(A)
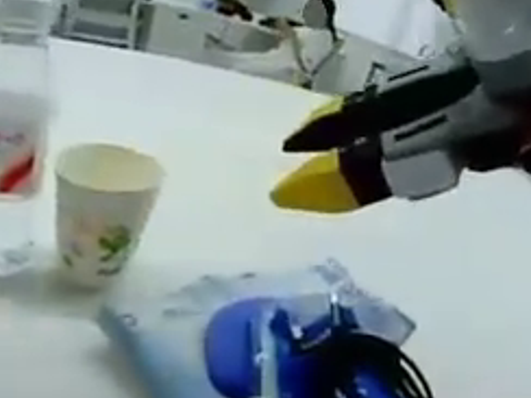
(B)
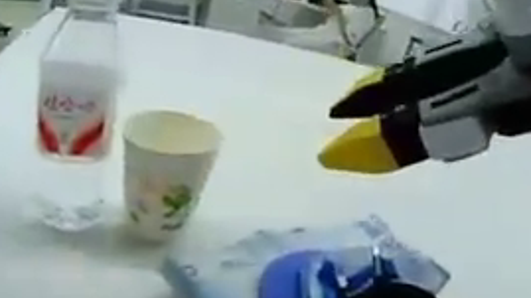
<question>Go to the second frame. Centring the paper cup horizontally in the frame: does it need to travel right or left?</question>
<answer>right</answer>
